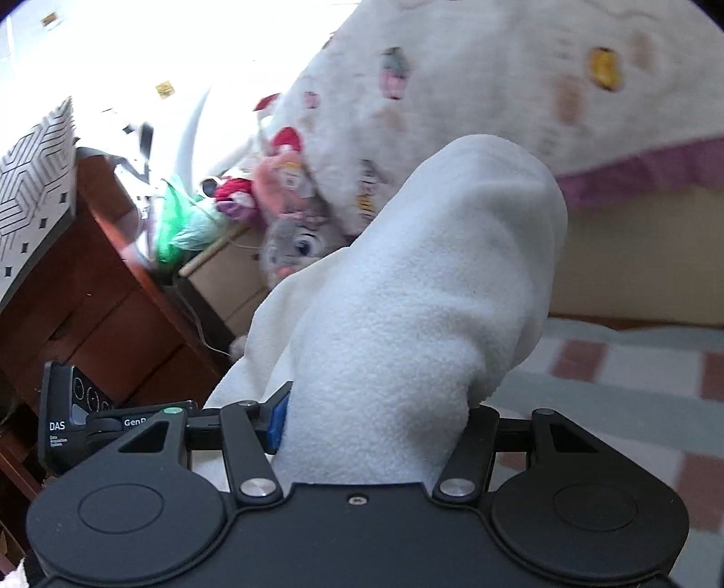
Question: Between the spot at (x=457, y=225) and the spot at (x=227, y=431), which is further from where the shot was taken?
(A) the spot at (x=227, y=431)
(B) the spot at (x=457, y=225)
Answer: (B)

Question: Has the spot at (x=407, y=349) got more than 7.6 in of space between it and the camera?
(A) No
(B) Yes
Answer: (A)

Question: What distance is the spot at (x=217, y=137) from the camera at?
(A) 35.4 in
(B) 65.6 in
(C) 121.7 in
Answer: (A)

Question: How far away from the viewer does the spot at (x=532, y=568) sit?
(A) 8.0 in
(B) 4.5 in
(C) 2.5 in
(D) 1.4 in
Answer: (D)

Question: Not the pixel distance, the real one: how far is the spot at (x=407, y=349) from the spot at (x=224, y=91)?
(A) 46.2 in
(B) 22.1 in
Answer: (A)

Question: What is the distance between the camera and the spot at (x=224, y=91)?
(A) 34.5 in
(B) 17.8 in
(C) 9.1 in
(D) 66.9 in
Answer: (A)

